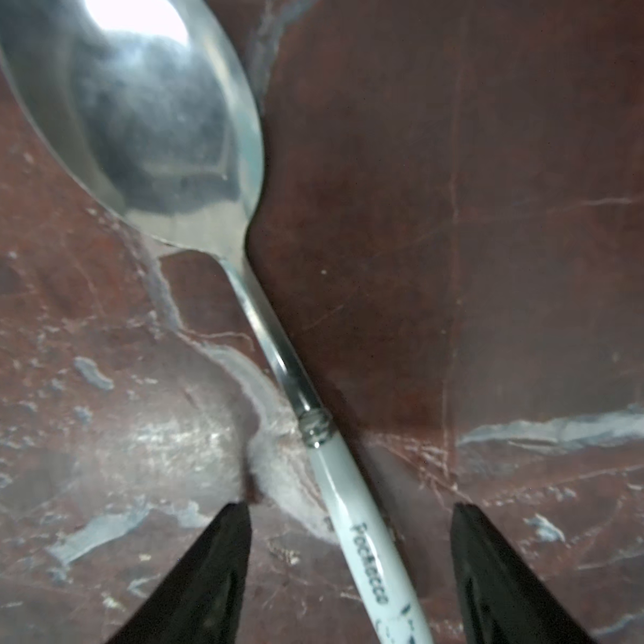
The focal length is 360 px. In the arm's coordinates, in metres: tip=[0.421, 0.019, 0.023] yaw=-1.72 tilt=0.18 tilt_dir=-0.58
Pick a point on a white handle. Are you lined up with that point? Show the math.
White handle: pixel (362, 527)
Going straight down, the gripper lands at: (351, 523)
Offset right in the picture ≈ 0.002 m
Offset up in the picture ≈ 0.000 m
Picture right, in the arm's axes = (cos(yaw), sin(yaw)) = (cos(-1.72), sin(-1.72)) = (-0.149, -0.989)
Picture up, in the arm's axes = (-sin(yaw), cos(yaw)) = (0.989, -0.149)
Move = offset right · picture right + offset up · picture up = 0.002 · (-0.149, -0.989) + 0.000 · (0.989, -0.149) = (0.000, -0.002) m
New position = tip + move = (0.421, 0.019) + (0.000, -0.002) = (0.421, 0.017) m
Length of the move = √(0.000² + (-0.002)²) = 0.002 m
Lined up (within 0.02 m)? 0.002 < 0.02, so yes
